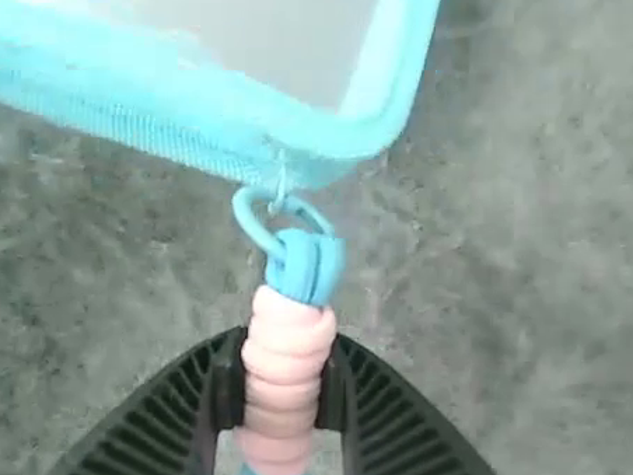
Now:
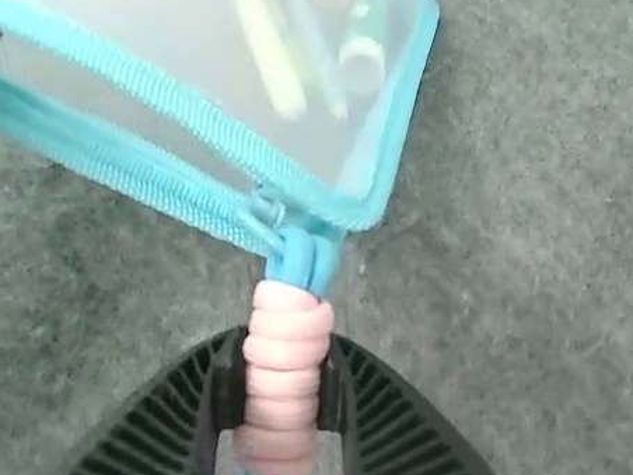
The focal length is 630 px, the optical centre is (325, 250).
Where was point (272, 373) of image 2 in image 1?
moved
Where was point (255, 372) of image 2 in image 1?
moved
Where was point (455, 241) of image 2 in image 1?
[511, 262]
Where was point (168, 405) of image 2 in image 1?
on the gripper
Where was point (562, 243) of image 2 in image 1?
out of view
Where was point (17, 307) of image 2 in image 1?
out of view
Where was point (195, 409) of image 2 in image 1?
on the gripper
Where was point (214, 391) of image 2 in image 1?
on the gripper
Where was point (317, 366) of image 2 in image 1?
moved
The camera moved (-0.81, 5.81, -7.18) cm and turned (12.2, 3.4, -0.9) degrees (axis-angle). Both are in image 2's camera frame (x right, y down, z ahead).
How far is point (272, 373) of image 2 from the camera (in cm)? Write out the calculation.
In image 1: it moved, so can't triangulate
Estimated depth ≈ 12.3 cm
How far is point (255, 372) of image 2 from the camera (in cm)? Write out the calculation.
In image 1: it moved, so can't triangulate
Estimated depth ≈ 12.4 cm
